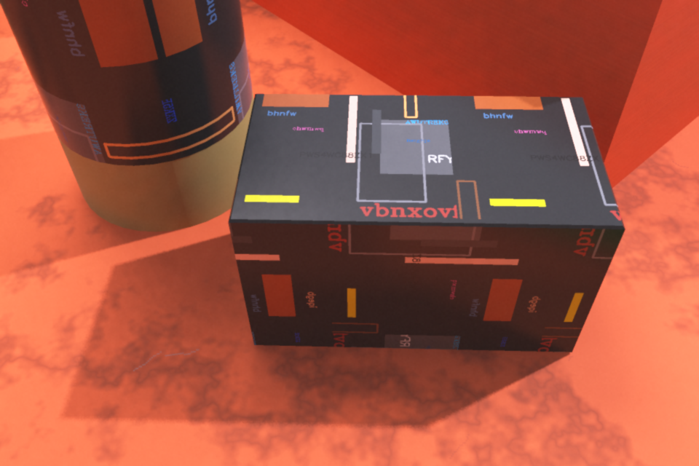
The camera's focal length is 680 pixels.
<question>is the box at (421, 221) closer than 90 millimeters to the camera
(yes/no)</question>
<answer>No</answer>
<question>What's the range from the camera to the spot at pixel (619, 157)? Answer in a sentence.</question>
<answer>Looking through the camera, the spot at pixel (619, 157) is about 300 millimeters away.</answer>
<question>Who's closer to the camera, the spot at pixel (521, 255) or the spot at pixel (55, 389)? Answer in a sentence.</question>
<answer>Of the spot at pixel (521, 255) and the spot at pixel (55, 389), the camera is closer to the spot at pixel (521, 255).</answer>
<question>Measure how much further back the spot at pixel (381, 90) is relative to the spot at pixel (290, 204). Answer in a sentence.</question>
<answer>The spot at pixel (381, 90) is more remote from the camera than the spot at pixel (290, 204) by 158 millimeters.</answer>
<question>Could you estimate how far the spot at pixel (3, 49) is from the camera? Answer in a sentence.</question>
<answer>The distance between the lens and the spot at pixel (3, 49) is 404 millimeters.</answer>
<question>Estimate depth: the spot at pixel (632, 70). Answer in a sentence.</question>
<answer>From the viewpoint of this photo, the spot at pixel (632, 70) is 256 millimeters away.</answer>
